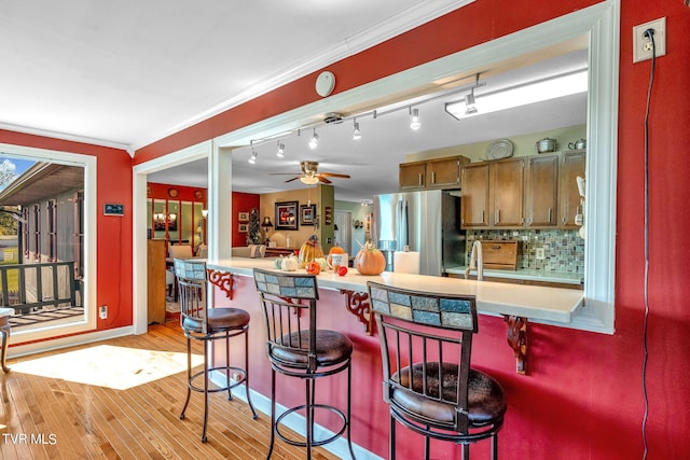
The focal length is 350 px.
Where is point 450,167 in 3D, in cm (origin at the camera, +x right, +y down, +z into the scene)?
(131, -78, 434)

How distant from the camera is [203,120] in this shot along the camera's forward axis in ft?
10.6

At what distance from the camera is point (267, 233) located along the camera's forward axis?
32.7ft

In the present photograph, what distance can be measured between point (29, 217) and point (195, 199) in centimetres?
457

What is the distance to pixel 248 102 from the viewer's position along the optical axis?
275 centimetres

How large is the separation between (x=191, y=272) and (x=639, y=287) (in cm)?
225

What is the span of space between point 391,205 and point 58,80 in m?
3.42

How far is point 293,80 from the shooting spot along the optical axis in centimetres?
238

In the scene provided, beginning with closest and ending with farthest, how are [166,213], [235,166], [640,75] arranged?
[640,75]
[235,166]
[166,213]

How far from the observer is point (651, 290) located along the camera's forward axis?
116 centimetres

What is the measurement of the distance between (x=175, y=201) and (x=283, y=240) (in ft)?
9.35

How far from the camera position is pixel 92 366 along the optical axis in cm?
330

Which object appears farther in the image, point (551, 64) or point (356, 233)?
point (356, 233)

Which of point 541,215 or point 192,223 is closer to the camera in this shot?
point 541,215

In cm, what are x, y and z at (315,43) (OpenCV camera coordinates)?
(-17, -109, 202)

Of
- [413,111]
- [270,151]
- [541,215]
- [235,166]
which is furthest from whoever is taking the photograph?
[235,166]

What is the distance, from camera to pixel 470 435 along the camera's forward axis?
114cm

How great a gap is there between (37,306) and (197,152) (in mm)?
3168

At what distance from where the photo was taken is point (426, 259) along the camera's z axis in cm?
414

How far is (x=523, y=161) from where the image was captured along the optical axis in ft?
12.4

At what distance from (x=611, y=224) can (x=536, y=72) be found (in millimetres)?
1528

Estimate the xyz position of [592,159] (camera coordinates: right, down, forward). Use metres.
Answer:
(0.90, -0.26, 1.26)

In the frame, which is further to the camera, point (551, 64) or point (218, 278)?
point (218, 278)
